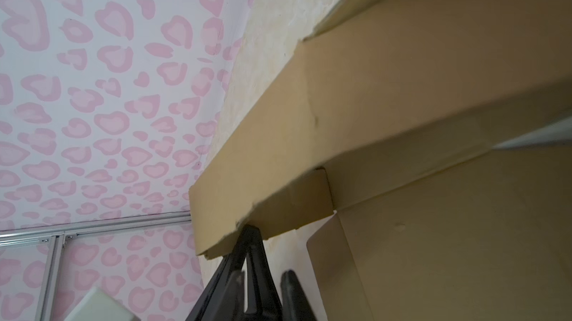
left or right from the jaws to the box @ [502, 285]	right
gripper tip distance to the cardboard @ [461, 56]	0.10 m
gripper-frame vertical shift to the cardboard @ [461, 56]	up: 0.08 m
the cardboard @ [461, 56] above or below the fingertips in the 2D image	above
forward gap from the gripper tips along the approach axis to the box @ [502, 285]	0.04 m
